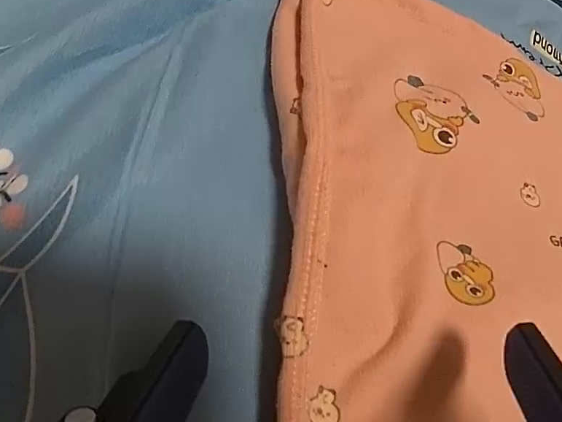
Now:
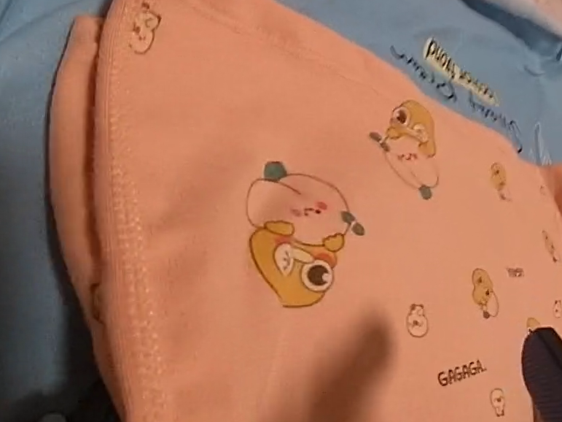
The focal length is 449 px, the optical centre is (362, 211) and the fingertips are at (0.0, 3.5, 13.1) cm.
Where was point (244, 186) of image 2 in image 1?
[392, 78]
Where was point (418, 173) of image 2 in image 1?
[526, 104]
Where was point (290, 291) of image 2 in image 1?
[424, 141]
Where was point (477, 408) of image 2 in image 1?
out of view
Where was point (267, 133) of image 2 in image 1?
[405, 56]
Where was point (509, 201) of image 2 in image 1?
out of view
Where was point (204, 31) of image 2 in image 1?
out of view
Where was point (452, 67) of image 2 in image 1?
[558, 56]
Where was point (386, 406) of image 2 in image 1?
[502, 236]
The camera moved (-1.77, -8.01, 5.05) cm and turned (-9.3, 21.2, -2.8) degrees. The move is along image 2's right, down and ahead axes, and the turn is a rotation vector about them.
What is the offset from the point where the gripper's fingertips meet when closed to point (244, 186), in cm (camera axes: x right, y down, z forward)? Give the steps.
Same point in image 1: (392, 78)
Lens distortion: small
Corrected for the turn = (392, 78) rotated by (9.3, -21.2, 2.8) degrees = (227, -17)
Disparity in y = -17 - 186 = -203 px
Pixels from centre = -17 - 211 = -228 px
Depth = (focal length * move down - pixels from centre * move ahead) / disparity = (449 * (-8.01) - (-228) * 5.05) / (-203) = (-3596.49 - (-1151.4)) / (-203) = -2445.09 / (-203) = 12.0 cm
Right of the camera = (x - centre x) * depth / focal length = (244 - 362) * 12.0 / 449 = -3.2 cm
Down from the camera = (y - centre y) * depth / focal length = (186 - 211) * 12.0 / 449 = -0.7 cm
Offset = (right, down, depth) - fingertips = (-3.2, -0.7, 12.0) - (0.0, 3.5, 13.1) = (-3.2, -4.2, -1.1) cm
Between the fingers? no
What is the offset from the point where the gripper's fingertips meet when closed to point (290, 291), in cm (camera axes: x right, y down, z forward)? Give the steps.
Same point in image 1: (424, 141)
Lens distortion: small
Corrected for the turn = (424, 141) rotated by (9.3, -21.2, 2.8) degrees = (260, 60)
Disparity in y = 60 - 291 = -231 px
Pixels from centre = 60 - 211 = -151 px
Depth = (focal length * move down - pixels from centre * move ahead) / disparity = (449 * (-8.01) - (-151) * 5.05) / (-231) = (-3596.49 - (-762.55)) / (-231) = -2833.94 / (-231) = 12.3 cm
Right of the camera = (x - centre x) * depth / focal length = (290 - 362) * 12.3 / 449 = -2.0 cm
Down from the camera = (y - centre y) * depth / focal length = (291 - 211) * 12.3 / 449 = 2.2 cm
Offset = (right, down, depth) - fingertips = (-2.0, 2.2, 12.3) - (0.0, 3.5, 13.1) = (-2.0, -1.3, -0.8) cm
Between the fingers? maybe
